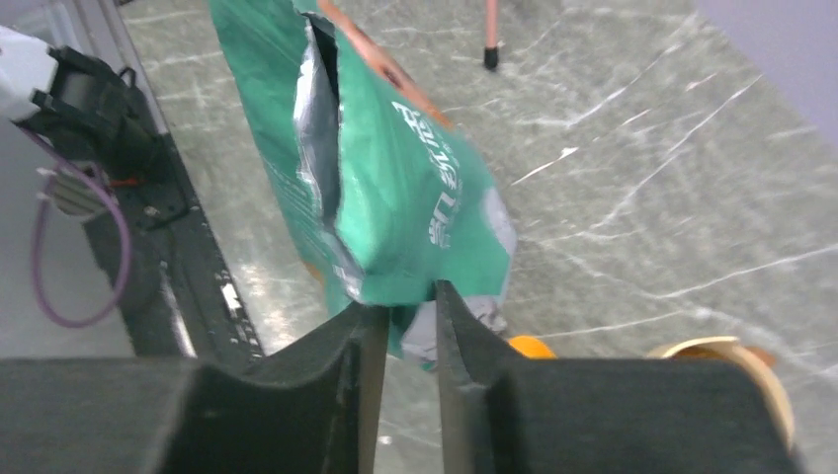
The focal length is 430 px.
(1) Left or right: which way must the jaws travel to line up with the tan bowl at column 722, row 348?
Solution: Right
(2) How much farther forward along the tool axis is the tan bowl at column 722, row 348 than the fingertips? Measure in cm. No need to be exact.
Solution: 10 cm
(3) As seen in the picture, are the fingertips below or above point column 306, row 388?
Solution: Above
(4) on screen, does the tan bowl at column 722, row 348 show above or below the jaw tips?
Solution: Below
